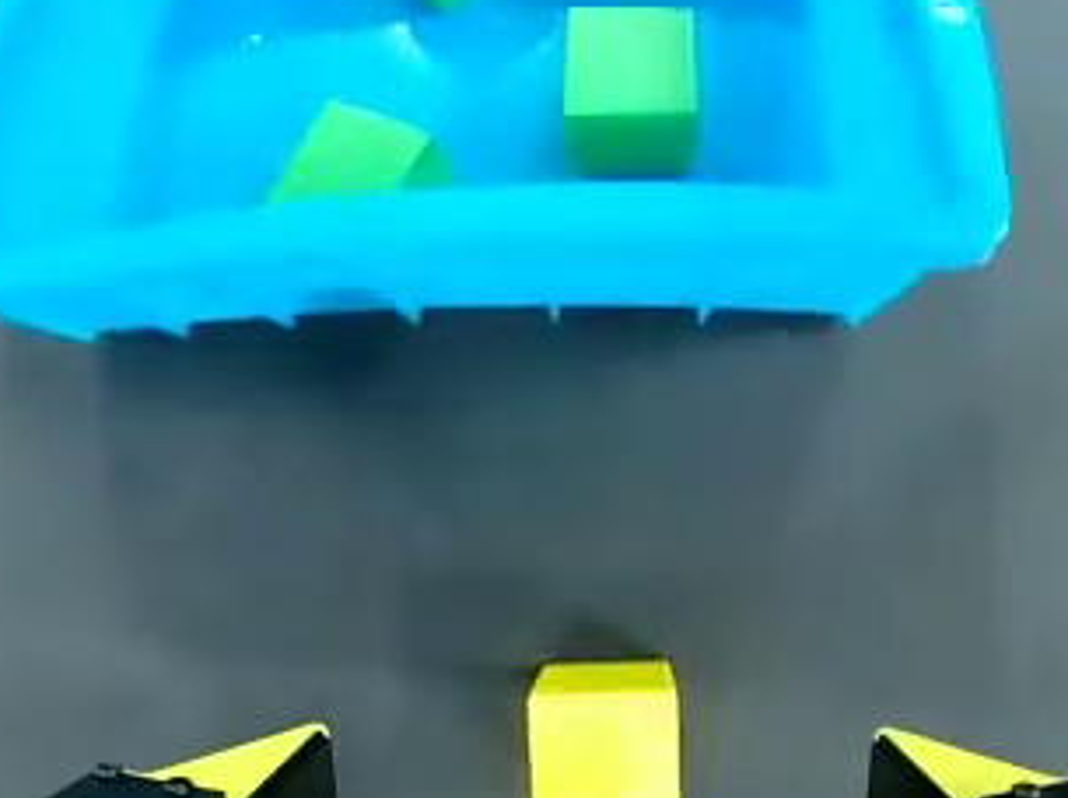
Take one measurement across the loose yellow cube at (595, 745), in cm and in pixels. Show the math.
True size: about 3.1 cm
Edge pixels: (526, 745), (681, 745)
Size in the image = 681 - 526 = 155 px
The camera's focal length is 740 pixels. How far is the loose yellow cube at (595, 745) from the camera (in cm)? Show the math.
Depth = focal length * true size / size in the image = 740 * 3.1 / 155 = 14.8 cm
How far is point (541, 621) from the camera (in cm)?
17.4
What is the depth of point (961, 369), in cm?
17.4
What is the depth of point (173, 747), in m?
0.175
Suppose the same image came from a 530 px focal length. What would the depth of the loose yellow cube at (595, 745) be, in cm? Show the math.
Depth = focal length * true size / size in the image = 530 * 3.1 / 155 = 10.6 cm
